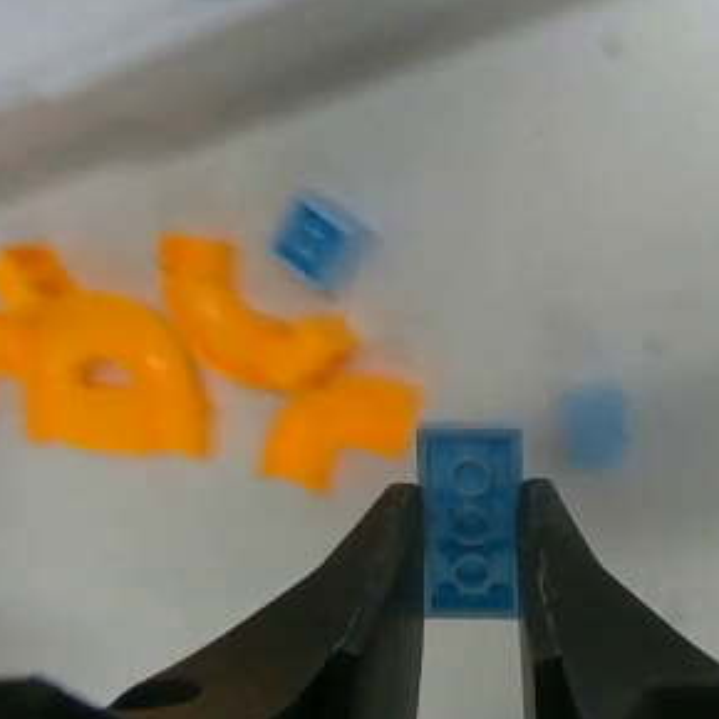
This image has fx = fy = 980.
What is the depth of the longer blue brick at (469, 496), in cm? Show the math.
Actual size ≈ 2.7 cm
Endpoints: (469, 430), (469, 616)
Size in pixels = 616 − 430 = 186 px
Depth = focal length × actual size / size in pixels = 980 × 2.7 / 186 = 14.2 cm
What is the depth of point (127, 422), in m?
0.236
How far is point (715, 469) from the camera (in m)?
0.213
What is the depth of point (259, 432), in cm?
23.8
